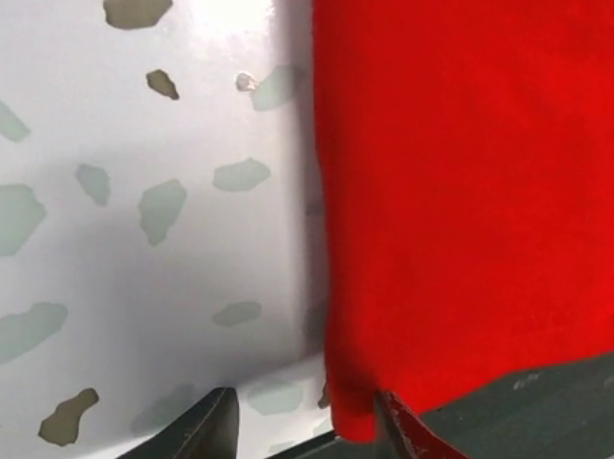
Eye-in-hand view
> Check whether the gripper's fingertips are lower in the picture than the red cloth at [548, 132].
Yes.
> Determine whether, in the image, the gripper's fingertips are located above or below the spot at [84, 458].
Above.
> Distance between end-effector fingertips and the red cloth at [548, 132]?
89 millimeters.
